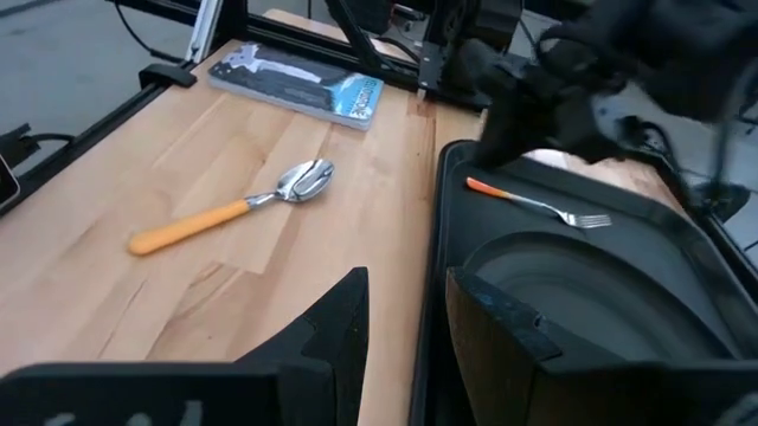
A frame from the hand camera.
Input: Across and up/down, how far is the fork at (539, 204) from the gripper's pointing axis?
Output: right 0.190 metres and down 0.099 metres
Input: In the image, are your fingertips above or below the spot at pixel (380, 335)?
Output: above
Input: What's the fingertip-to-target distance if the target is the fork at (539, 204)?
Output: 0.413 metres
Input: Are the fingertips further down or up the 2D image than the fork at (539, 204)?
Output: down
